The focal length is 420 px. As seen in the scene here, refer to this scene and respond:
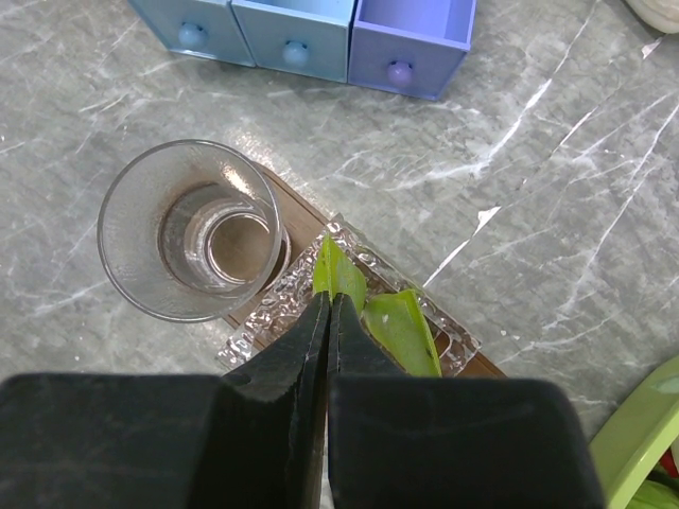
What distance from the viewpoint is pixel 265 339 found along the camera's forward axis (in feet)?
0.692

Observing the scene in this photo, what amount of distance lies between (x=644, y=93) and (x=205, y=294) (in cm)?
36.9

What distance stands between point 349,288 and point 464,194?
203 mm

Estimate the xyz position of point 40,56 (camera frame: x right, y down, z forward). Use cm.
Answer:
(-24.6, -15.7, 33.2)

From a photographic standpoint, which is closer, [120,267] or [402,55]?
[120,267]

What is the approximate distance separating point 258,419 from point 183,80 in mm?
348

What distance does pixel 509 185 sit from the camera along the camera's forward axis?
32.8 cm

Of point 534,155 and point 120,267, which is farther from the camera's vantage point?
point 534,155

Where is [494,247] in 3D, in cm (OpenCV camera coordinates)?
(11.5, -0.4, 32.4)

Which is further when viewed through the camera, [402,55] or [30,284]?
[30,284]

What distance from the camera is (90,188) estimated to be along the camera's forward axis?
12.76 inches

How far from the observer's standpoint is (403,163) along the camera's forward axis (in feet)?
1.078

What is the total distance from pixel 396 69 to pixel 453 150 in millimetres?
80

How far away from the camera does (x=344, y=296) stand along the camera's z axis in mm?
139

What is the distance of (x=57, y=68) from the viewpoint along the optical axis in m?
0.331

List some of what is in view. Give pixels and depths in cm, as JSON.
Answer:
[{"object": "tumbler", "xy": [192, 227], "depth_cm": 25.0}, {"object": "green toothpaste", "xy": [337, 270], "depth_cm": 15.3}]

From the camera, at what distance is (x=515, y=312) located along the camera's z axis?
12.63 inches

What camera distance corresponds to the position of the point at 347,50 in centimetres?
28.3
